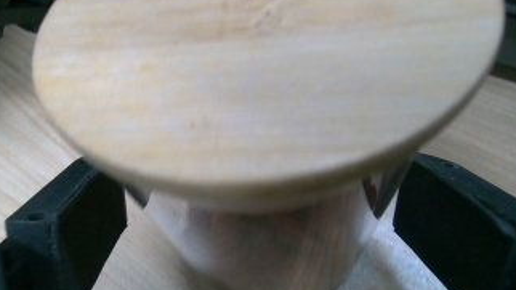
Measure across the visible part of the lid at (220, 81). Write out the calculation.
Physical span ≈ 5.4 cm
Opposite edges: (34, 81), (481, 81)
Span in the image = 481 - 34 = 447 px
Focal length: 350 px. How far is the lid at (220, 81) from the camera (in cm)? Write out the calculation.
Distance = focal length * physical span / span in the image = 350 * 5.4 / 447 = 4.2 cm
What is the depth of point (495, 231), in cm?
6.0
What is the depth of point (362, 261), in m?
0.11
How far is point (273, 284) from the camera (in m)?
0.08
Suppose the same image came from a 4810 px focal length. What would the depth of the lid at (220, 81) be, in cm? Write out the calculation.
Distance = focal length * physical span / span in the image = 4810 * 5.4 / 447 = 58.1 cm
